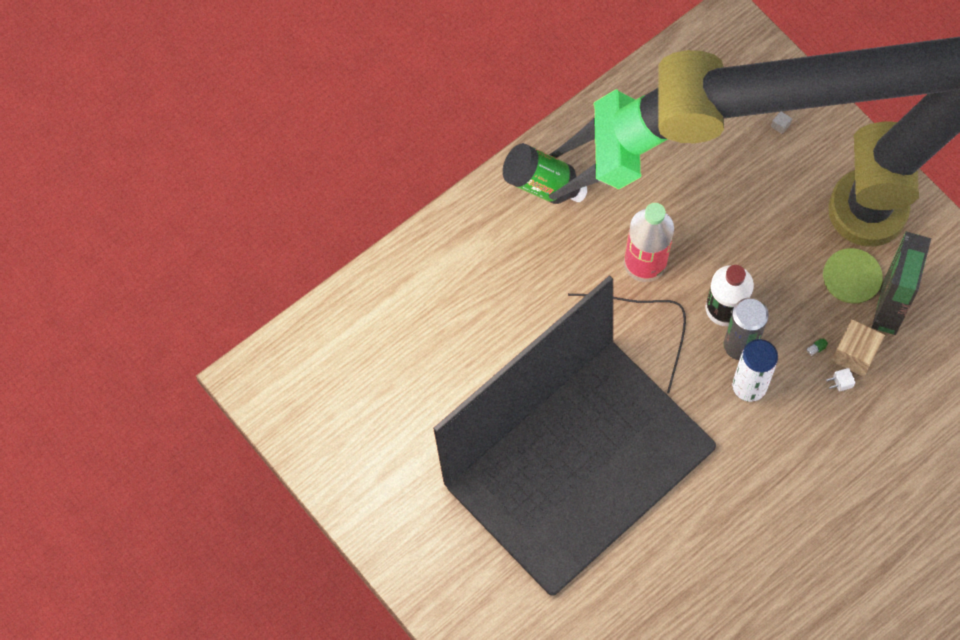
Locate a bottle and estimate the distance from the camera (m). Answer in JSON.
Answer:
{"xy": [649, 243], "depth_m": 3.290}

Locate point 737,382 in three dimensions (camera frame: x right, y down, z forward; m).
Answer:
(0.390, 0.095, 3.306)

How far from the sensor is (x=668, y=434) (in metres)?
3.309

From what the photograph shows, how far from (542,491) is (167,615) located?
1140mm

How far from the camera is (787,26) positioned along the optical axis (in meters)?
4.626

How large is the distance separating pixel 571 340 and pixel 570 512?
0.852 feet

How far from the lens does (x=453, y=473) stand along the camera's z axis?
10.668 ft

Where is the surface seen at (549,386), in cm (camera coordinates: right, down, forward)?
(10.5, 10.0, 329.5)

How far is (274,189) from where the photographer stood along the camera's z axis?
4.470m

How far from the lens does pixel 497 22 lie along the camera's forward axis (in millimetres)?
4623

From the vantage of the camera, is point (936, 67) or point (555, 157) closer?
point (936, 67)

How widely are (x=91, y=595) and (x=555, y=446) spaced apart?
124.6 centimetres

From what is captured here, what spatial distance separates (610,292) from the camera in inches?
126.29

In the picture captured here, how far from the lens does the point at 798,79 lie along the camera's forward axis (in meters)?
3.082

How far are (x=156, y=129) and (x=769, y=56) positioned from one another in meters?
1.487

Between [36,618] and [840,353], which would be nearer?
[840,353]

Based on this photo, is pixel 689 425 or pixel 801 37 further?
pixel 801 37

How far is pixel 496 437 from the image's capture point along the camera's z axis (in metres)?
3.280
